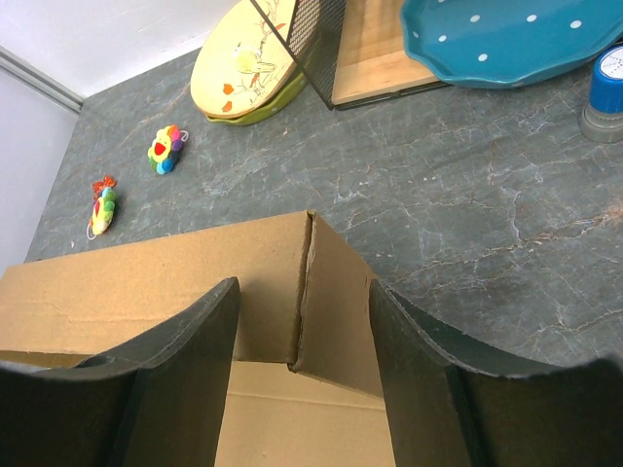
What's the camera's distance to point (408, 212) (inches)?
It's roughly 12.8 inches from the lens.
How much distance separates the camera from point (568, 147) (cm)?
Point (568, 147) sits about 27.8 centimeters away.
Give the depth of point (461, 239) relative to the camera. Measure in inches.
Approximately 11.6 inches.
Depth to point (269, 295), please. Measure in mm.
I'd say 142 millimeters.
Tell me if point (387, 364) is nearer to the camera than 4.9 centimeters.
no
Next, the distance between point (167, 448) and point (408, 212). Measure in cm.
Just about 28.2 centimeters.
